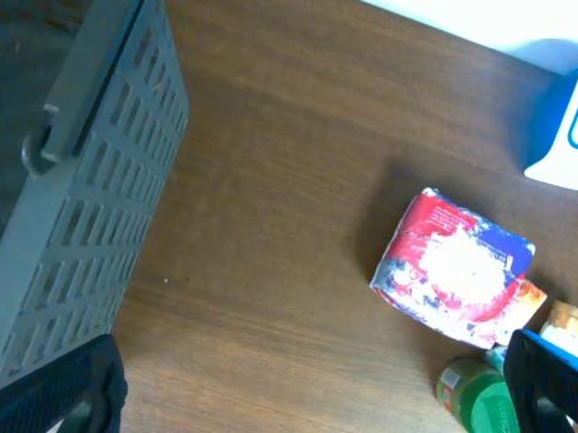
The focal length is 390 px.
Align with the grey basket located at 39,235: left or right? The grey basket located at 39,235? left.
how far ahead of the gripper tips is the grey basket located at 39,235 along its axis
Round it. 9cm more.
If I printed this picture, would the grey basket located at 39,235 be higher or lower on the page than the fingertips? In the picture, the grey basket located at 39,235 appears higher than the fingertips.
